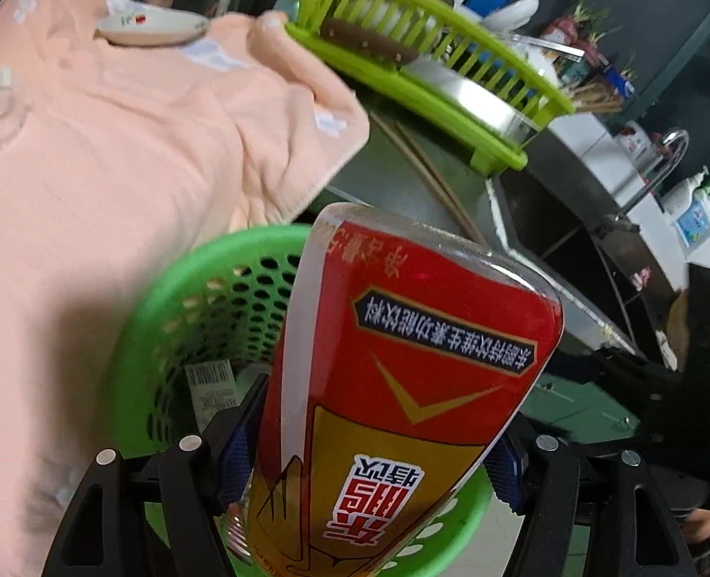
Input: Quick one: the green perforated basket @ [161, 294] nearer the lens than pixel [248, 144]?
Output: Yes
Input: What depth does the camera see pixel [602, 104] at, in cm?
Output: I'd say 37.9cm.
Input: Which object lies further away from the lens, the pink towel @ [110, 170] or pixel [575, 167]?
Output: I think pixel [575, 167].
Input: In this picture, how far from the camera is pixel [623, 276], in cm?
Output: Close to 66.6cm.
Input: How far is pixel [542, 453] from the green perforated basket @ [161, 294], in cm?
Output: I'd say 19.7cm.
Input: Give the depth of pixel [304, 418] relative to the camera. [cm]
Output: I'd say 7.3cm.
